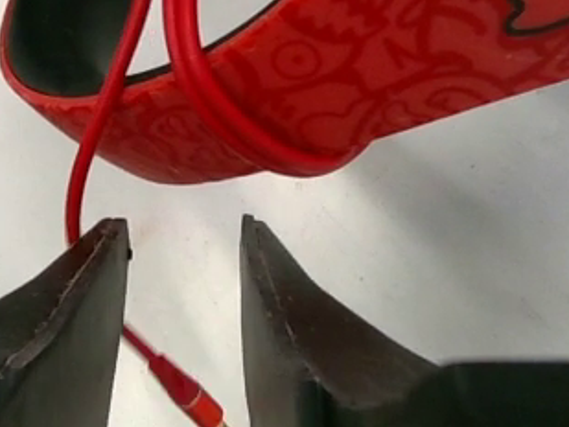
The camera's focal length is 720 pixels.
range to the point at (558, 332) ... 226 mm
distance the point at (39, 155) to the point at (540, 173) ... 283 mm
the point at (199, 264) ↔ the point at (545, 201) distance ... 142 mm
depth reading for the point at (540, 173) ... 248 mm
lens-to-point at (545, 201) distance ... 243 mm
